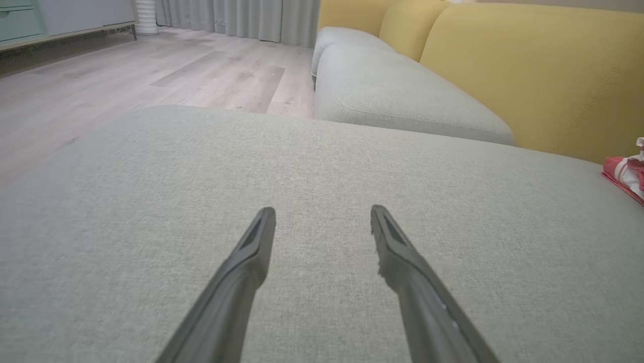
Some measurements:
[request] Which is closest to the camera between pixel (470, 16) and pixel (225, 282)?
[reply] Pixel (225, 282).
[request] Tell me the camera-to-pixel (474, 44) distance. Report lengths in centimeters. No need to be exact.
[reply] Approximately 102 cm.
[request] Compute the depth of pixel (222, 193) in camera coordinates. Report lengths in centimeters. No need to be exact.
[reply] Approximately 24 cm.
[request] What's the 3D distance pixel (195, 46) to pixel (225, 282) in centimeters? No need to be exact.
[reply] Approximately 316 cm.
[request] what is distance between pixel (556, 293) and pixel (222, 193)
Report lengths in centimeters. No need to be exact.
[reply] Approximately 32 cm.
